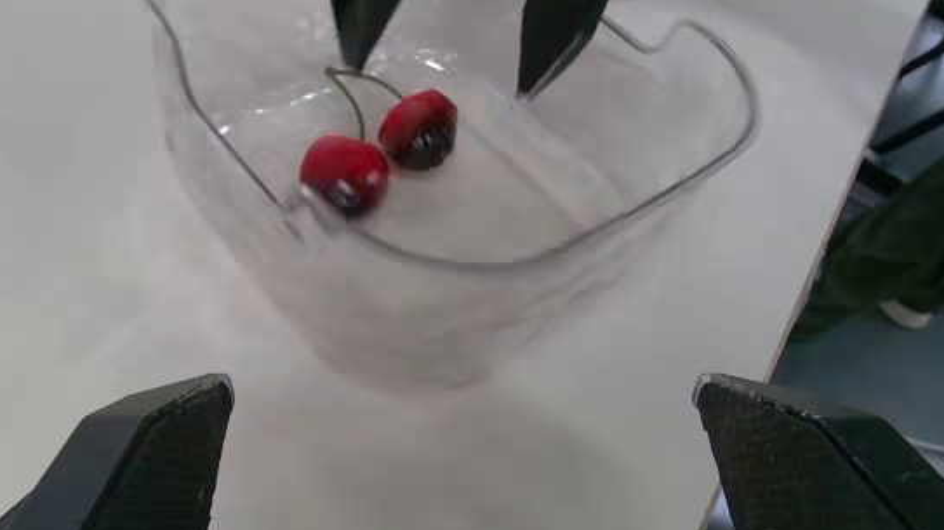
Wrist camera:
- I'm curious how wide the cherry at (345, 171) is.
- I'd estimate 3.0 cm.
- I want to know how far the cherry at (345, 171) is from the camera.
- The cherry at (345, 171) sits about 23.2 cm away.
